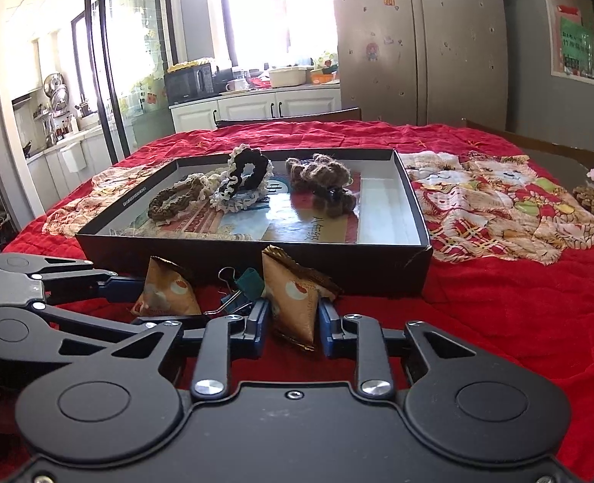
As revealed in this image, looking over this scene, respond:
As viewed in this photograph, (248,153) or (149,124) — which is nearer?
(248,153)

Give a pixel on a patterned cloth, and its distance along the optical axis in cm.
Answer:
(486, 208), 26.5 cm

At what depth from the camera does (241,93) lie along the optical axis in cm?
174.9

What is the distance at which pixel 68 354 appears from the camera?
8.1cm

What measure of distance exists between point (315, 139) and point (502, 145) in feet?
1.277

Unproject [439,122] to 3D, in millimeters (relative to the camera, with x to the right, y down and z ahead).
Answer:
(722, -594, 1216)

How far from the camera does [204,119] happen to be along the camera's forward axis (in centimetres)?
191.7

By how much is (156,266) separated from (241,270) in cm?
5.9

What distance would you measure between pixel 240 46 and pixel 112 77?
109.5cm

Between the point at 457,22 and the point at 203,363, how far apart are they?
158.6 cm

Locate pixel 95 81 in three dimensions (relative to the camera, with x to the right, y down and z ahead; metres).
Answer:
(-1.324, -1.042, 1.293)

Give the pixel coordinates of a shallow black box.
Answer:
(257, 258)

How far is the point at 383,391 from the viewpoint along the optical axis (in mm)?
55

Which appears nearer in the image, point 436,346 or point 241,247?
point 436,346

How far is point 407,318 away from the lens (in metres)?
0.166

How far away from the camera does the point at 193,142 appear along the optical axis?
619 millimetres

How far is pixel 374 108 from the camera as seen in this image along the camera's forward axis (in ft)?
4.223

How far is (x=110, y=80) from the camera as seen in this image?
4.531 feet

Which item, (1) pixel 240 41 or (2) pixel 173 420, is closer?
(2) pixel 173 420
